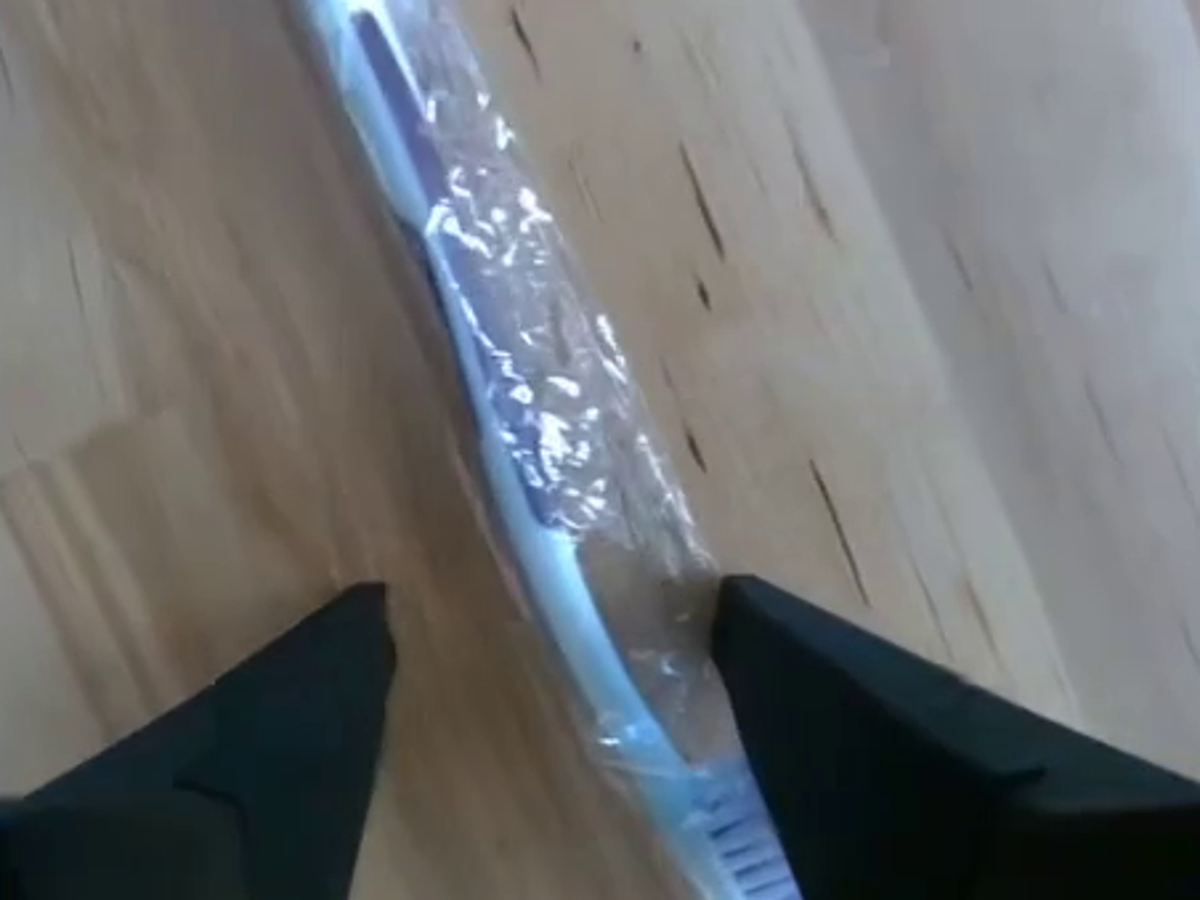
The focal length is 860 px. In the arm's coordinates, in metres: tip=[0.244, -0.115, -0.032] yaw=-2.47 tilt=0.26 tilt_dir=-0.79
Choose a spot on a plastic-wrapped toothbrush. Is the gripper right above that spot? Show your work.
Plastic-wrapped toothbrush: at (720, 856)
Spot straight below the gripper: (569, 607)
Offset right in the picture ≈ 0.016 m
Offset up in the picture ≈ -0.024 m
Picture right, in the arm's axes = (cos(yaw), sin(yaw)) = (cos(-2.47), sin(-2.47)) = (-0.783, -0.622)
Picture up, in the arm's axes = (-sin(yaw), cos(yaw)) = (0.622, -0.783)
Move = offset right × picture right + offset up × picture up = 0.016 × (-0.783, -0.622) + (-0.024) × (0.622, -0.783) = (-0.027, 0.009) m
Target = tip + move = (0.244, -0.115) + (-0.027, 0.009) = (0.217, -0.106) m
Distance to move = √((-0.027)² + 0.009²) = 0.028 m
Lined up (within 0.02 m)? 0.028 ≥ 0.02, so no
